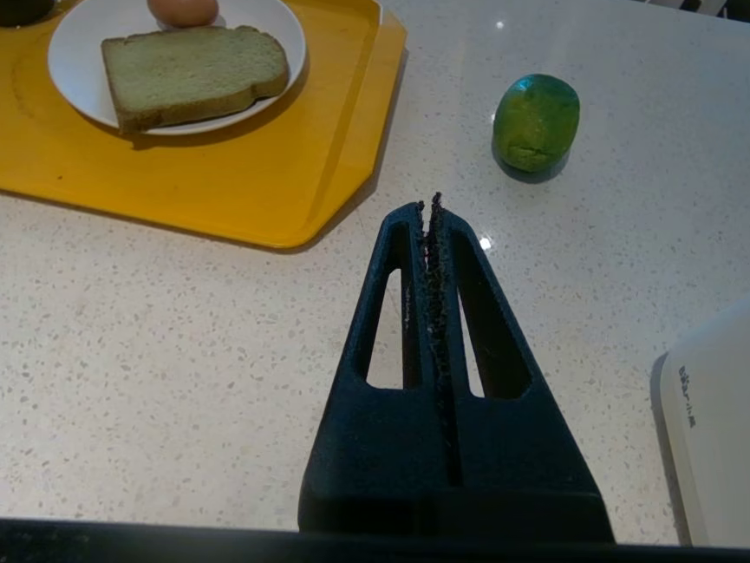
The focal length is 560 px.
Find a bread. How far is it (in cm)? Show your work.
Location: (192, 74)
Edges: (110, 88), (284, 53)
Size in the image = √((284 − 110)² + (88 − 53)²) = 177 px
Physical size ≈ 13.5 cm
Distance = focal length × physical size ÷ size in the image = 560 × 13.5 ÷ 177 = 42.7 cm
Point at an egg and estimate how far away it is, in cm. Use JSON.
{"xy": [180, 0], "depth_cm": 45.6}
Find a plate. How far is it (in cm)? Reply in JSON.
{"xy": [111, 15], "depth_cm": 47.2}
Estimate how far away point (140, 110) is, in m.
0.401
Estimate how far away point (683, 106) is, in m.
0.506
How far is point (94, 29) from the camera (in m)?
0.460
